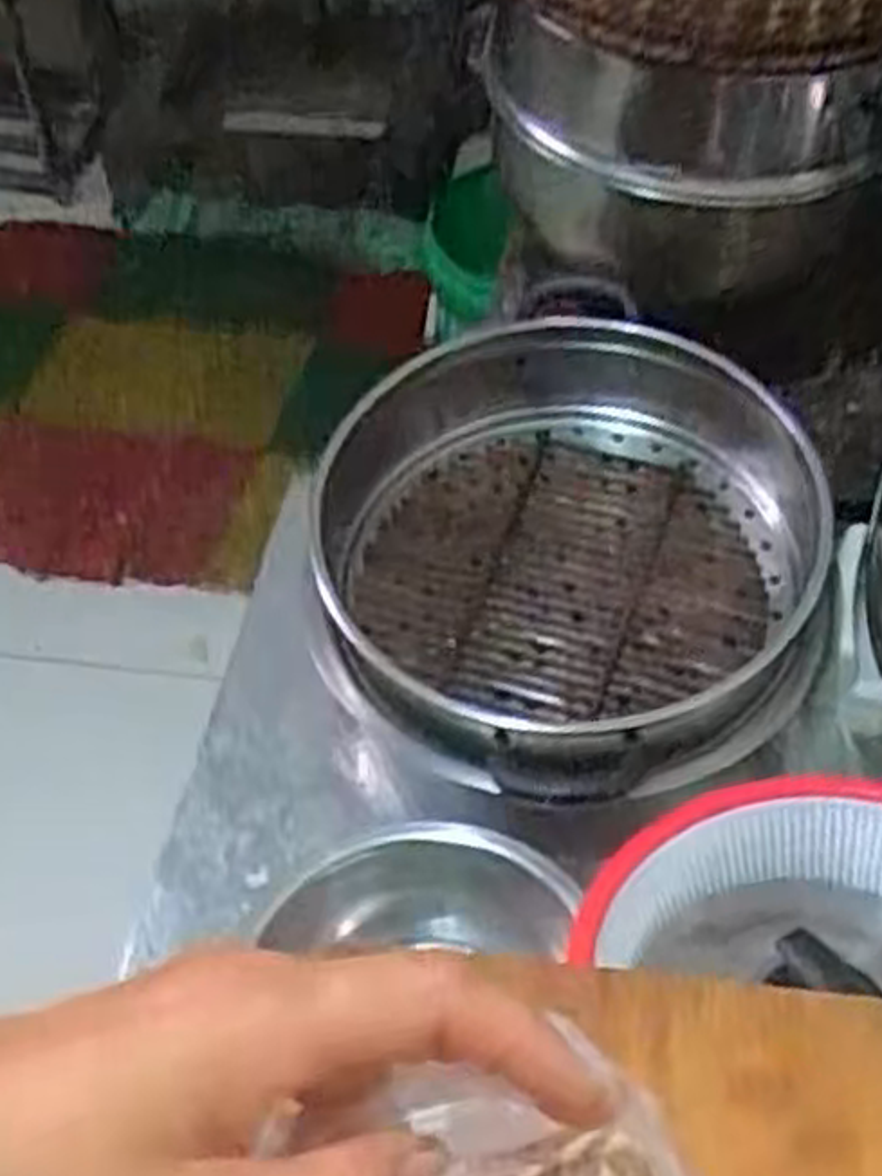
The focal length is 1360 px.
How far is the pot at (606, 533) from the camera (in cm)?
91.2
